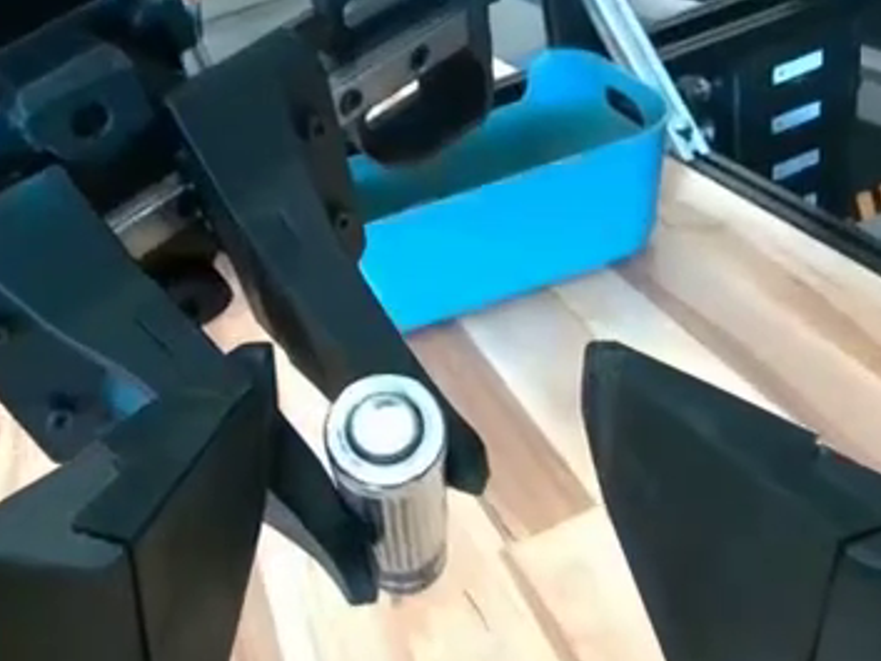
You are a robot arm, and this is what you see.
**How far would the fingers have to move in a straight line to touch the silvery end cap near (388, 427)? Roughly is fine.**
1 cm.

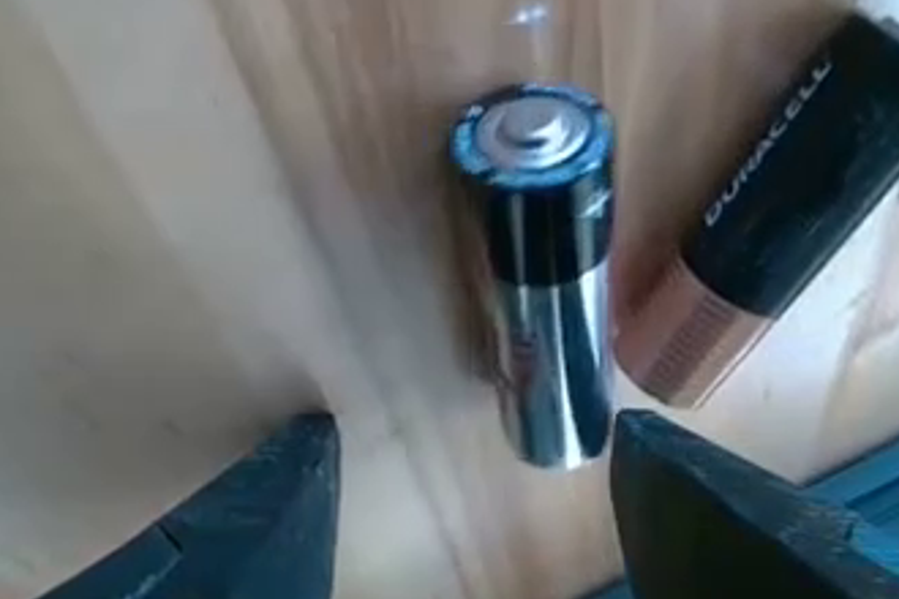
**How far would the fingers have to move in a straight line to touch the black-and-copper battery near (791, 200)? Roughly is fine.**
5 cm.

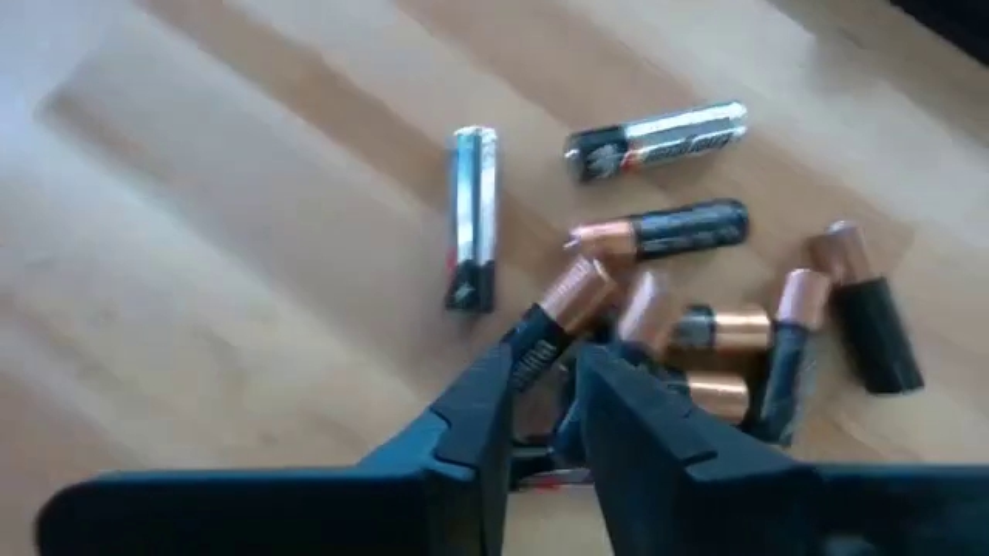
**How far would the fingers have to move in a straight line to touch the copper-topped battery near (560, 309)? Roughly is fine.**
3 cm.

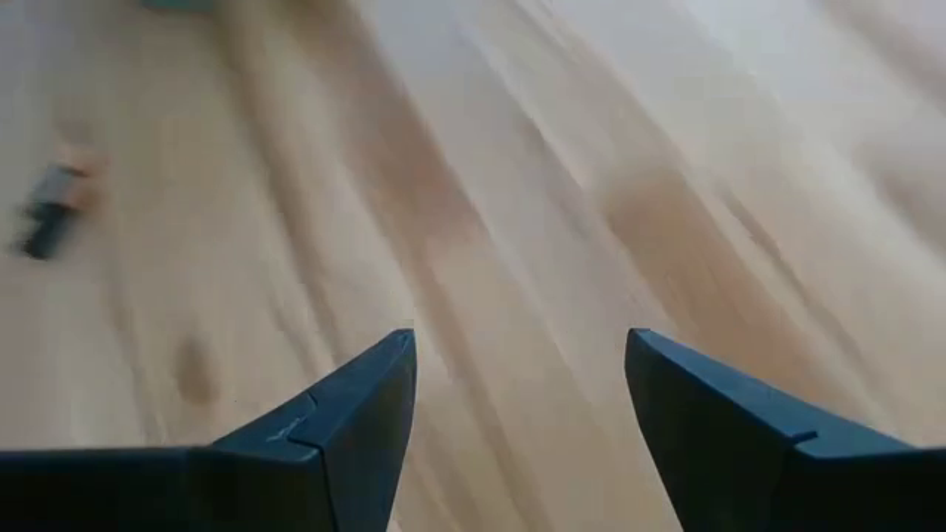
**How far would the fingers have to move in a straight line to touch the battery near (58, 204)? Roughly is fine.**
28 cm.

